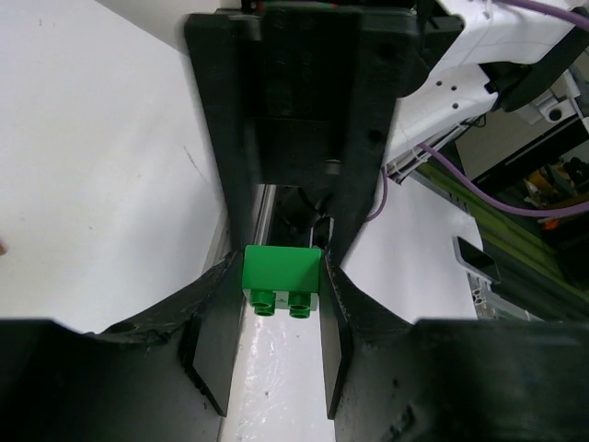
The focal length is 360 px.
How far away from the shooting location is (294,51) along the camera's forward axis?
0.15 meters

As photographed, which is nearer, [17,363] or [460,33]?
[17,363]

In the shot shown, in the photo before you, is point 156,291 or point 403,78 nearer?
point 403,78

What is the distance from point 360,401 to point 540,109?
0.91 m

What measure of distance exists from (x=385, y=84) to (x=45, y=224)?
1.272 feet

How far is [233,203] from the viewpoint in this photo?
0.17m

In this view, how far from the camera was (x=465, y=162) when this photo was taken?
3.49 m

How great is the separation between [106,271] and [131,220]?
72 mm

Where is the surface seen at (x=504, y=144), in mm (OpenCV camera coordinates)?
(1869, -713, 3184)

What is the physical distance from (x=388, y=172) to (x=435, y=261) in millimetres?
230

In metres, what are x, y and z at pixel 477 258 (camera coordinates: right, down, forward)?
(0.436, 0.081, 0.857)

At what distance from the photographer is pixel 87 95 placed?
494 millimetres

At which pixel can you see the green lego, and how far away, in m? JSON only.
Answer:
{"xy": [281, 267], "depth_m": 0.150}

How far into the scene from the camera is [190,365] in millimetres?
75

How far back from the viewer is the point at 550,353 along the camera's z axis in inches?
1.26

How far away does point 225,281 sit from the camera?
4.43 inches

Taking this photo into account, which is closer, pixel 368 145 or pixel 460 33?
pixel 368 145

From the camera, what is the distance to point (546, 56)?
374 millimetres
